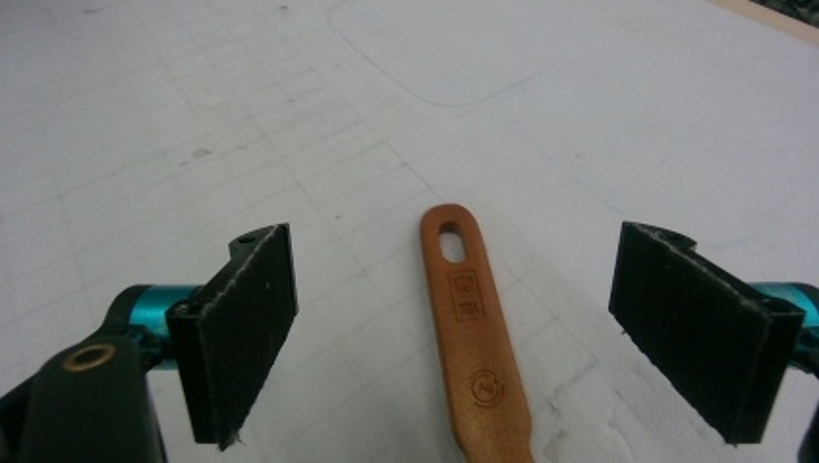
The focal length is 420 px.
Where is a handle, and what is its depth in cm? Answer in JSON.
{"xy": [489, 419], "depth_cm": 12.6}
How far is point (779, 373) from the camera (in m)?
0.063
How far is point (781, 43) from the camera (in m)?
0.261
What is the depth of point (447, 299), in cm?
15.0
